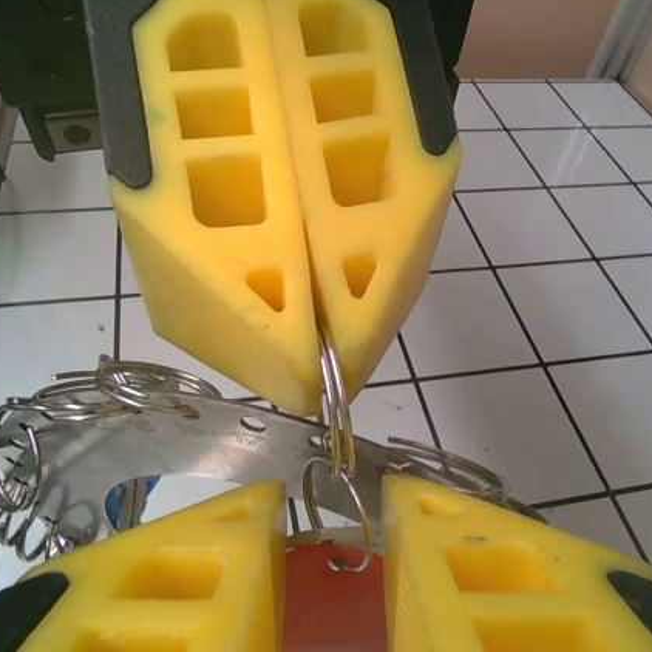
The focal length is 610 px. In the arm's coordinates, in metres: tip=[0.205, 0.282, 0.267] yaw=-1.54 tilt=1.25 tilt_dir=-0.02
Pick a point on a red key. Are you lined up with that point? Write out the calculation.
Red key: pixel (331, 600)
Going straight down, the gripper lands at: (318, 567)
Gap right in the image ≈ 0.003 m
Gap up in the image ≈ -0.003 m
Image right, in the arm's axes = (cos(yaw), sin(yaw)) = (cos(-1.54), sin(-1.54)) = (0.031, -1.000)
Image up, in the arm's axes = (-sin(yaw), cos(yaw)) = (1.000, 0.031)
Move = gap right × image right + gap up × image up = 0.003 × (0.031, -1.000) + (-0.003) × (1.000, 0.031) = (-0.003, -0.003) m
Goal = tip + move = (0.205, 0.282) + (-0.003, -0.003) = (0.202, 0.279) m
Distance to move = √((-0.003)² + (-0.003)²) = 0.004 m
Lined up (within 0.02 m)? 0.004 < 0.02, so yes
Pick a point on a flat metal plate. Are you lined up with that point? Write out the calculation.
Flat metal plate: pixel (238, 444)
Going straight down, the gripper lands at: (318, 567)
Gap right in the image ≈ -0.016 m
Gap up in the image ≈ 0.019 m
Image right, in the arm's axes = (cos(yaw), sin(yaw)) = (cos(-1.54), sin(-1.54)) = (0.031, -1.000)
Image up, in the arm's axes = (-sin(yaw), cos(yaw)) = (1.000, 0.031)
Move = gap right × image right + gap up × image up = -0.016 × (0.031, -1.000) + 0.019 × (1.000, 0.031) = (0.019, 0.017) m
Goal = tip + move = (0.205, 0.282) + (0.019, 0.017) = (0.224, 0.299) m
Distance to move = √(0.019² + 0.017²) = 0.025 m
Lined up (within 0.02 m)? 0.025 ≥ 0.02, so no
